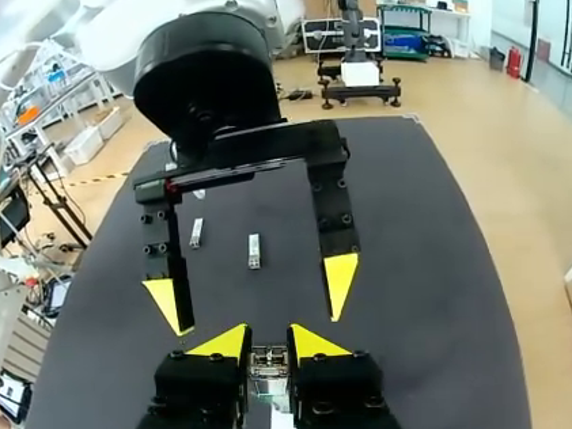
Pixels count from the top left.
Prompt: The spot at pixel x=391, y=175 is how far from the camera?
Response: Around 46.6 centimetres

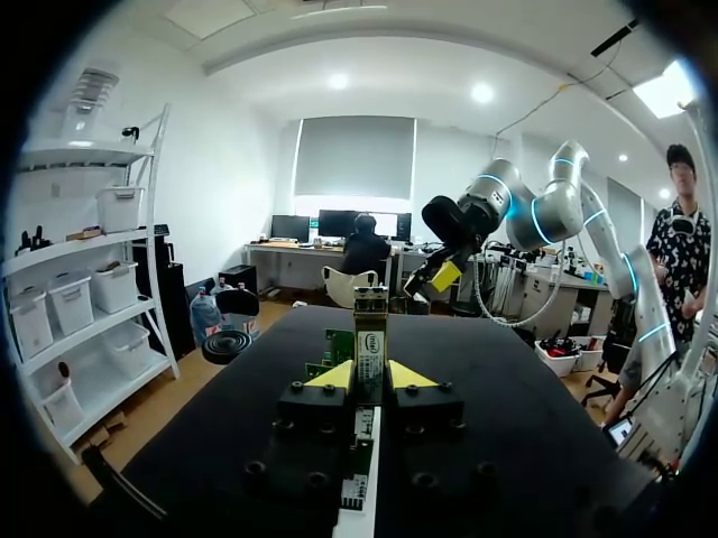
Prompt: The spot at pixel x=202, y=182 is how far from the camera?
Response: Around 176.2 centimetres

